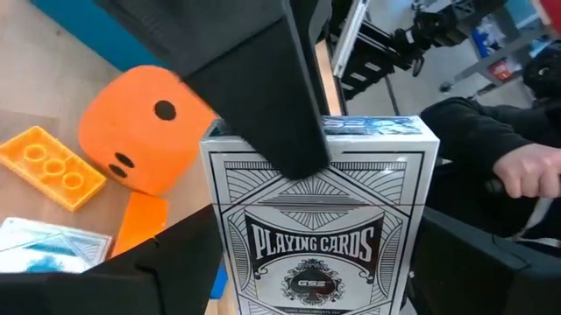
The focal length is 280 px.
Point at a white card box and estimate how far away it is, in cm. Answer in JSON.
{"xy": [318, 232], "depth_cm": 8.9}
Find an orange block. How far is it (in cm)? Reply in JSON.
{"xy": [36, 156], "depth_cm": 20.9}
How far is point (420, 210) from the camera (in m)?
0.083
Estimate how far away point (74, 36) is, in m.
0.277
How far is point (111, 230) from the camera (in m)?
0.236
